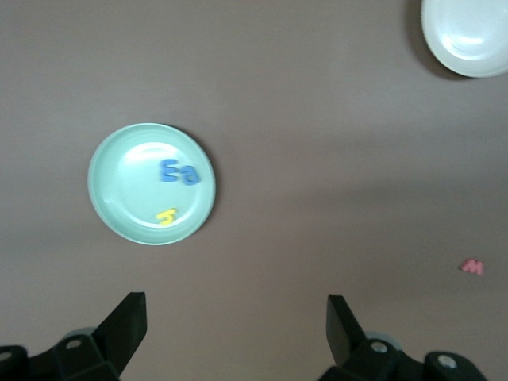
Looking at the picture, what's the actual width of the green plate? (Unit: m) Return JSON.
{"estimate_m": 0.202}
